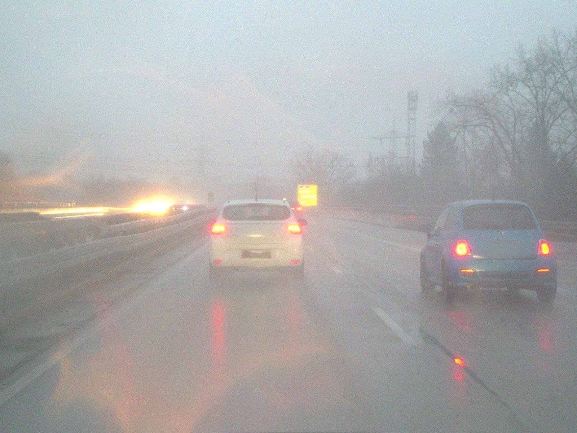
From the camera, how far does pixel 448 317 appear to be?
16.7m

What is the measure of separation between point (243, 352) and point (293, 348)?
84 cm

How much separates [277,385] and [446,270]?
5.49m

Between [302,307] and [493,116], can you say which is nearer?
[493,116]

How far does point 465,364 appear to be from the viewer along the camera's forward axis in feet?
54.4

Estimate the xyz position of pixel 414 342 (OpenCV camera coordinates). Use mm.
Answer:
(1711, 1696, 16704)

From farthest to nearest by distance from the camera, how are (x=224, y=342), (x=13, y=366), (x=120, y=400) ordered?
(x=224, y=342)
(x=13, y=366)
(x=120, y=400)

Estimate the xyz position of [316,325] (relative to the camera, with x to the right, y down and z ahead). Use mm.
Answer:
(471, 1831, 20886)

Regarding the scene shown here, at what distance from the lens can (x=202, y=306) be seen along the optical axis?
21.0 metres

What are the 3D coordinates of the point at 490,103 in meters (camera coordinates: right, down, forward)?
(2.70, -1.50, 16.52)

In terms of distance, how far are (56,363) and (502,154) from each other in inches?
301

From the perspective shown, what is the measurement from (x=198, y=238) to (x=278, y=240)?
1.36m

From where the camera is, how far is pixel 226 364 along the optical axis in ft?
68.5

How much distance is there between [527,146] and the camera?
16575 mm

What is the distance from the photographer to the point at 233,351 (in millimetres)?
20855

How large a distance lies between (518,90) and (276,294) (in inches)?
243

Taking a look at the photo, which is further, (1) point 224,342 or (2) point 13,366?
(1) point 224,342

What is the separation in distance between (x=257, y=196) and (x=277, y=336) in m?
2.38

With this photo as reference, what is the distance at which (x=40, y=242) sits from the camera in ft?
58.5

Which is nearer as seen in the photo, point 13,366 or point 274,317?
point 13,366

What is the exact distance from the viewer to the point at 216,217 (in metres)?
21.0

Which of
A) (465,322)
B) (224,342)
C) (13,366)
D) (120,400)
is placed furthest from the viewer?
(224,342)

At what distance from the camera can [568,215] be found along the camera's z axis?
16613 mm
